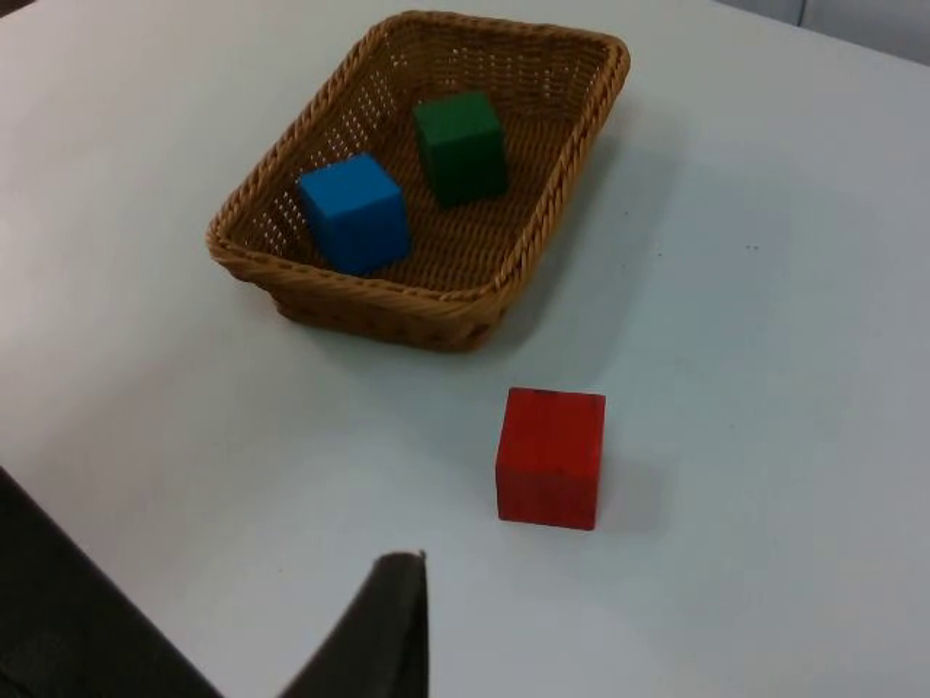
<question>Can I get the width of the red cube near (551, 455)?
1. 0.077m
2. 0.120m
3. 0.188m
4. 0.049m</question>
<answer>4. 0.049m</answer>
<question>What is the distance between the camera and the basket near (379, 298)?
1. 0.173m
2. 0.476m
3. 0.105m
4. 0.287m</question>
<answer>2. 0.476m</answer>
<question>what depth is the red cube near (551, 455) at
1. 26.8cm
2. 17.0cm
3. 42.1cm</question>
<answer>3. 42.1cm</answer>
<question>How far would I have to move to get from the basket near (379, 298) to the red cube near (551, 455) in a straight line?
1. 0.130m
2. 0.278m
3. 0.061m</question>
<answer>1. 0.130m</answer>
